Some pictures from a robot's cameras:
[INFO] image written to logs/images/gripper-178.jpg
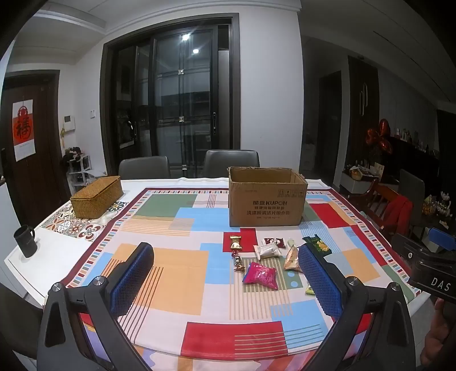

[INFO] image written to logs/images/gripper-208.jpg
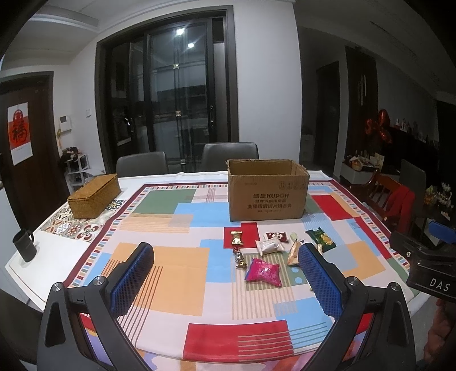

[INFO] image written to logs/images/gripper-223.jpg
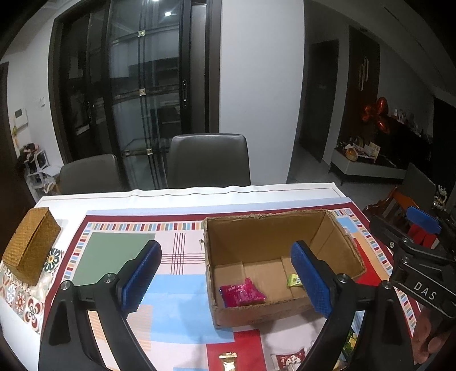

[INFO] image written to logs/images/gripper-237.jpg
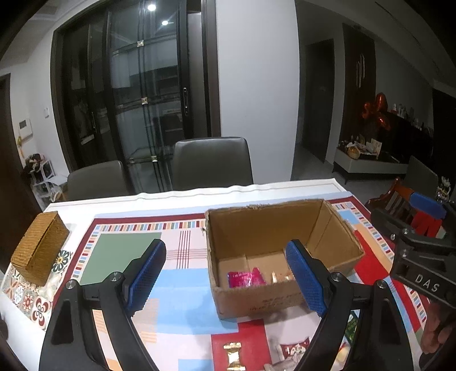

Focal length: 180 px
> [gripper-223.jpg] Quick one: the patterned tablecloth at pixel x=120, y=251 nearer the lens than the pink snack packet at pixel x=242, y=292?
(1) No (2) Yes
(1)
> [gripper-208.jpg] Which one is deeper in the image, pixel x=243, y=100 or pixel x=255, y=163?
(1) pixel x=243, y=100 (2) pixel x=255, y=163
(1)
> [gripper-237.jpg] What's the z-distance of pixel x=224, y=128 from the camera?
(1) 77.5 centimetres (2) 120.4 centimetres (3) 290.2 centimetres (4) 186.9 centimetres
(2)
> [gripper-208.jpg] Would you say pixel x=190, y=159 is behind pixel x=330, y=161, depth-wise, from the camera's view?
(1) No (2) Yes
(1)
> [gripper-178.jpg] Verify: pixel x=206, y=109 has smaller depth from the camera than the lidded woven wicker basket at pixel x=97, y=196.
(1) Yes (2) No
(2)
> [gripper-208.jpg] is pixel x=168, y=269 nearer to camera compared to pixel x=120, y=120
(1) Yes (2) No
(1)
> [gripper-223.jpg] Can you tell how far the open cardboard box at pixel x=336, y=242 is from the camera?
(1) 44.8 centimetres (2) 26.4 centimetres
(2)
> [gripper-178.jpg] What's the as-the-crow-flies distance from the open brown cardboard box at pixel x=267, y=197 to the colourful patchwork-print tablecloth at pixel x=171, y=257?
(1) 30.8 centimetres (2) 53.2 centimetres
(1)
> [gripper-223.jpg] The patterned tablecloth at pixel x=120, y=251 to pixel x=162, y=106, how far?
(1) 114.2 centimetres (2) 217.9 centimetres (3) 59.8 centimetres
(1)
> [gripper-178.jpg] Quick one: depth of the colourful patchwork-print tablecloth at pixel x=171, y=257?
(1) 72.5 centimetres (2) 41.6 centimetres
(2)
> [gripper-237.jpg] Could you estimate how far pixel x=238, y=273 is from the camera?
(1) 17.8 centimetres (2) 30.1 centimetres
(2)
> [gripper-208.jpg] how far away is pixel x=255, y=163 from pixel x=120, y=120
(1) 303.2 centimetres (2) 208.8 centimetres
(2)
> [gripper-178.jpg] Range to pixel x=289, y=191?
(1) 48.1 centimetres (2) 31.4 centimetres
(1)
